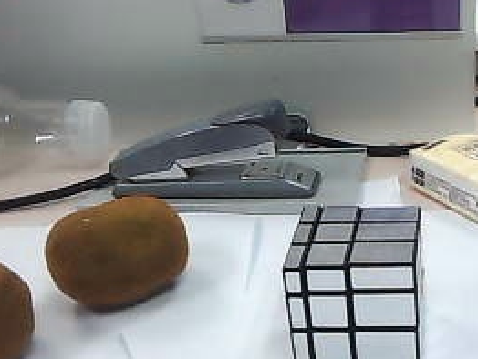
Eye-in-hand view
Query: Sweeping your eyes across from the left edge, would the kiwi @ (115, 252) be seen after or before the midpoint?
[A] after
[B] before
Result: B
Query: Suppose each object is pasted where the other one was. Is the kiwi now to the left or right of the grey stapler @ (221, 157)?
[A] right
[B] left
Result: A
